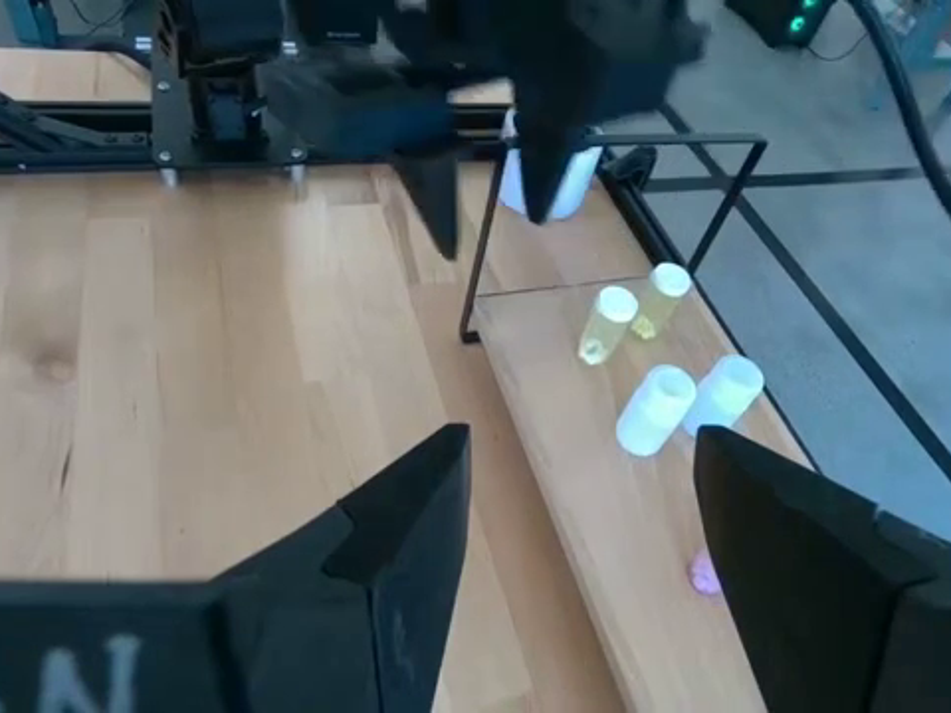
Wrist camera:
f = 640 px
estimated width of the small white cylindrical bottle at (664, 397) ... 3.4 centimetres
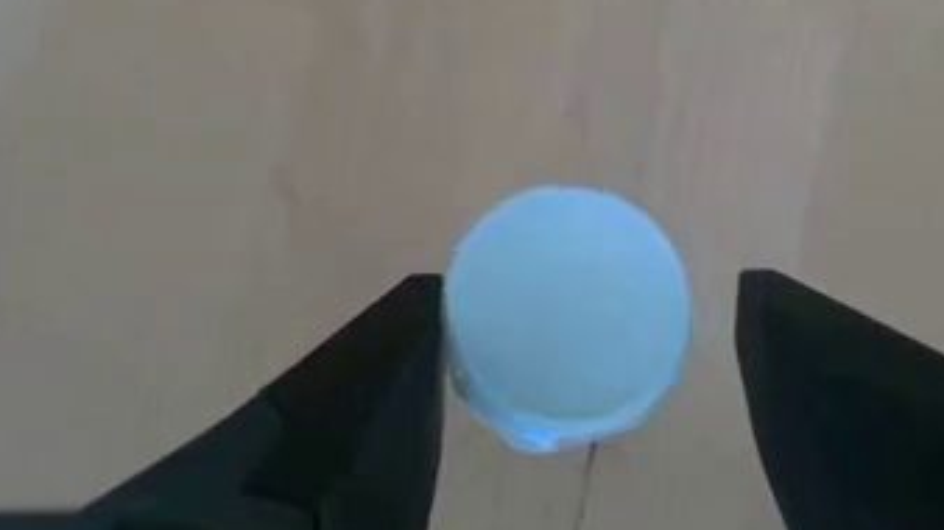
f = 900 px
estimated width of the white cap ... 2.5 centimetres
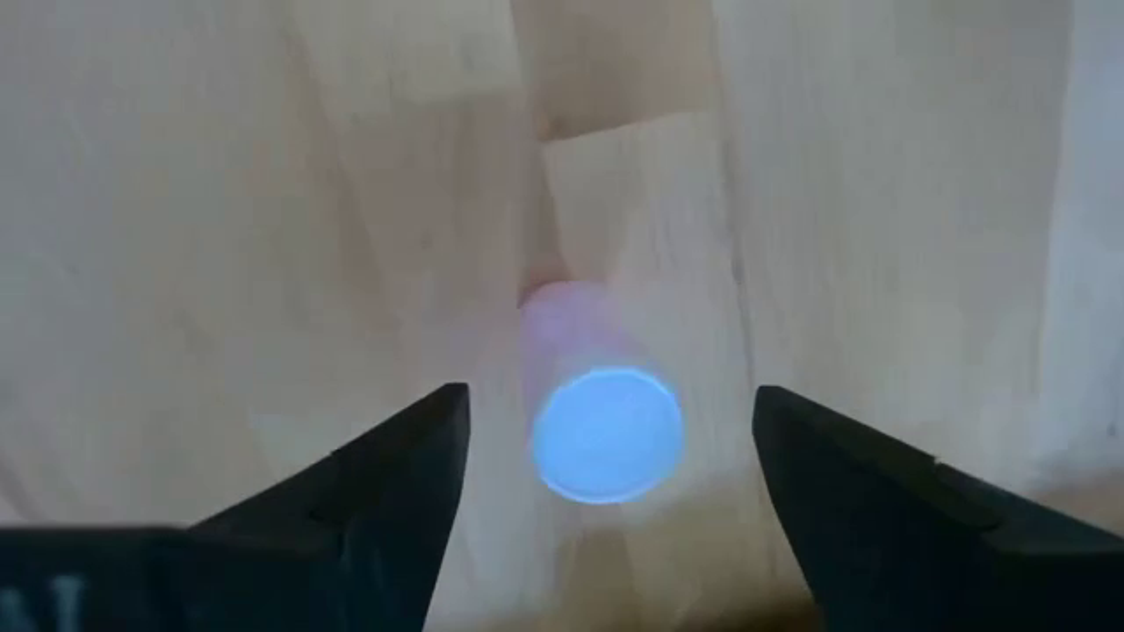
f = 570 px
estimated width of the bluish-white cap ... 2.6 centimetres
